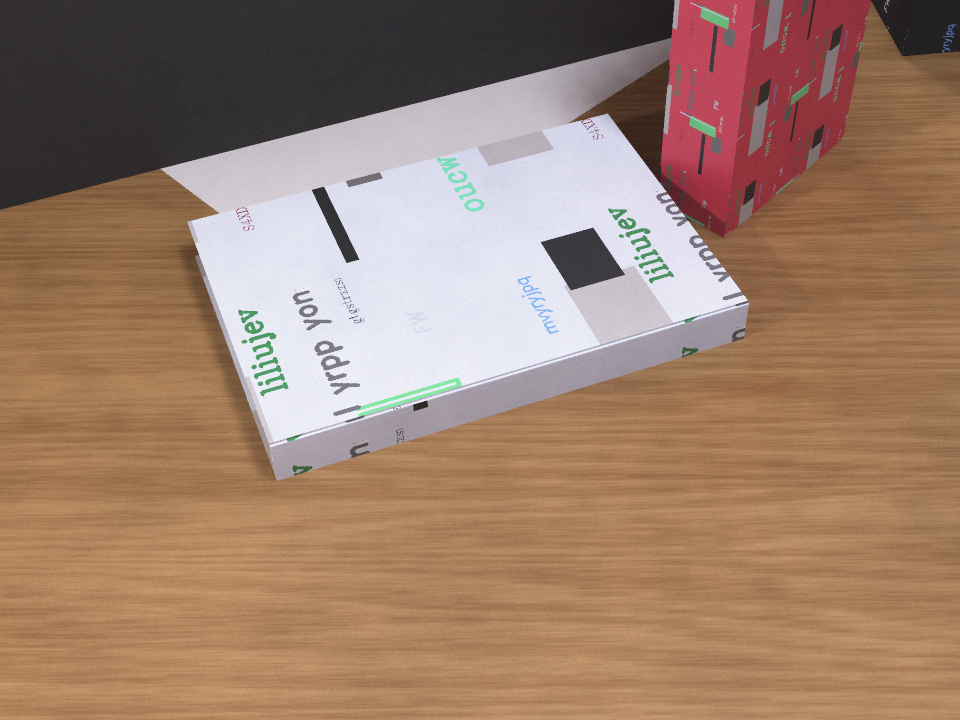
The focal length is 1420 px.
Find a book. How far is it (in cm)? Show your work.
Location: (457, 291)
Opposite edges: (230, 351), (682, 213)
Size in the image = sqrt((682 - 230)^2 + (351 - 213)^2) = 473 px
Real size: about 19.3 cm
Distance = focal length * real size / size in the image = 1420 * 19.3 / 473 = 57.9 cm
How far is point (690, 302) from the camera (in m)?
0.549
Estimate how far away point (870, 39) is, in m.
0.703
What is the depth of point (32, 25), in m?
0.575
